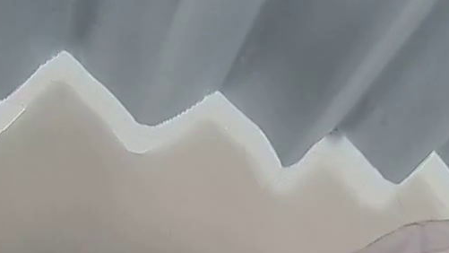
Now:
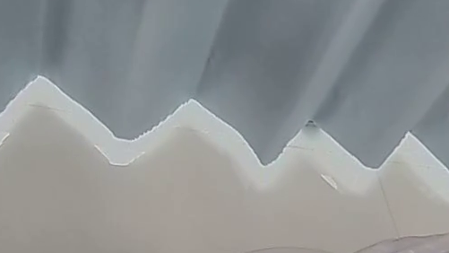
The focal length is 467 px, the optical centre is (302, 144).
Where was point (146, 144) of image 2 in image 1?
[166, 134]
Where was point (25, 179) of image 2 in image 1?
[38, 157]
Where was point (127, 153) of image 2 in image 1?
[145, 141]
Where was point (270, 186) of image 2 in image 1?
[287, 190]
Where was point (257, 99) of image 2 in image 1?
[285, 100]
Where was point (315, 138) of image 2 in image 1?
[338, 146]
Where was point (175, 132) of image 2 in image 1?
[196, 124]
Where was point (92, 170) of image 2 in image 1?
[108, 154]
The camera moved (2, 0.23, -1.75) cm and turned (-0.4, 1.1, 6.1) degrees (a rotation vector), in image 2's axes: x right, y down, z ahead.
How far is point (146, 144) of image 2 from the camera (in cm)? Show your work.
Same point in image 1: (166, 134)
Lens distortion: too large to triangulate
Depth by eye ≈ 61.5 cm
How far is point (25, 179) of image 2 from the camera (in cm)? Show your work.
Same point in image 1: (38, 157)
Lens distortion: too large to triangulate
Depth by eye ≈ 50.4 cm
